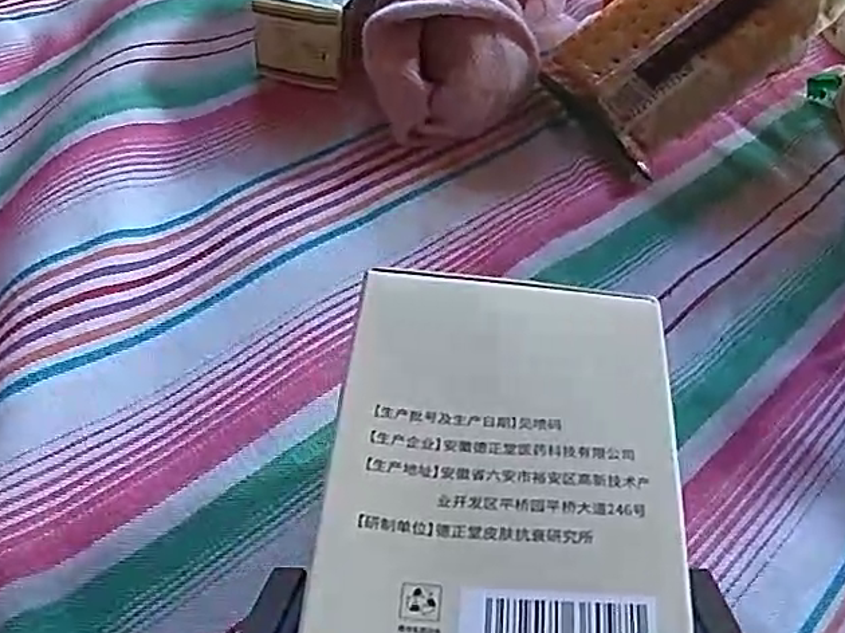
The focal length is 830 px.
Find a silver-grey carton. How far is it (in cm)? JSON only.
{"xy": [506, 504], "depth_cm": 10.3}
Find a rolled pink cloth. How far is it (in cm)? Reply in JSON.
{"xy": [464, 34], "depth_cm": 22.3}
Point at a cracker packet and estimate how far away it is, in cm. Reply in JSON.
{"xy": [695, 34], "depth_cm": 23.5}
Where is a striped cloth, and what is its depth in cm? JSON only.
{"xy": [38, 260], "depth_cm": 18.2}
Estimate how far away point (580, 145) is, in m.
0.25
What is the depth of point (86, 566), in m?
0.14
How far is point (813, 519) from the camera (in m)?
0.17
